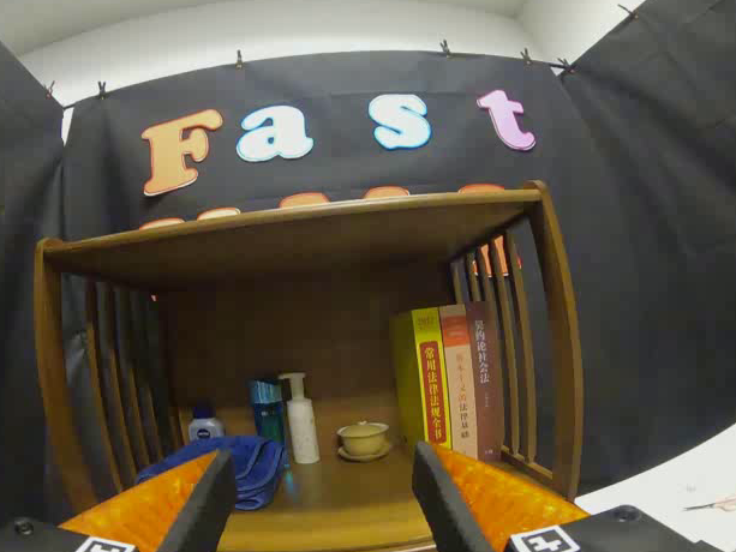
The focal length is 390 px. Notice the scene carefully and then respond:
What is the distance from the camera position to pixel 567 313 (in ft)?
1.201

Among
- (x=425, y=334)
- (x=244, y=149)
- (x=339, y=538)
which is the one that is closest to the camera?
(x=339, y=538)

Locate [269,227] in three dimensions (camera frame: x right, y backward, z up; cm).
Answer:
(-9.8, -38.3, 5.7)

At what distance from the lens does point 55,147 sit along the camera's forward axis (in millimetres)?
970

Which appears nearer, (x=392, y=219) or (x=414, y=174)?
(x=392, y=219)

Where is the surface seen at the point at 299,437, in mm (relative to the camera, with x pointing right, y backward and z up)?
(-110, -602, -311)

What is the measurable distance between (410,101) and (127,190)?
1.033 meters

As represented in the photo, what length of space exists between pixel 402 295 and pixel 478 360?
234 mm

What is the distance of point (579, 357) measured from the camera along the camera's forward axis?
1.150ft

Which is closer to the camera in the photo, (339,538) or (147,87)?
(339,538)

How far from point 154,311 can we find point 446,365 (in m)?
0.512

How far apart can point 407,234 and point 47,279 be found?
1.429ft

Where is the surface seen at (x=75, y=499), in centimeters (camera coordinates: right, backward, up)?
(-30.8, -26.4, -27.5)

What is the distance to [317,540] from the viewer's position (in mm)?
325

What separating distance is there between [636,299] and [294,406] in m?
1.200

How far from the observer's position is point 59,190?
38.70 inches

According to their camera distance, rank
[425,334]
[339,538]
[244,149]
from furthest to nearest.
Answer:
[244,149]
[425,334]
[339,538]

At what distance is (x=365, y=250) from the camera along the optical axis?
541 millimetres

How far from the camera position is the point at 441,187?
47.46 inches

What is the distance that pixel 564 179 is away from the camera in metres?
1.247

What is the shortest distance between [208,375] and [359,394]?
282 millimetres

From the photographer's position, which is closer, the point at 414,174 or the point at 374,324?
the point at 374,324

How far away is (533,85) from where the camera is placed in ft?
4.543
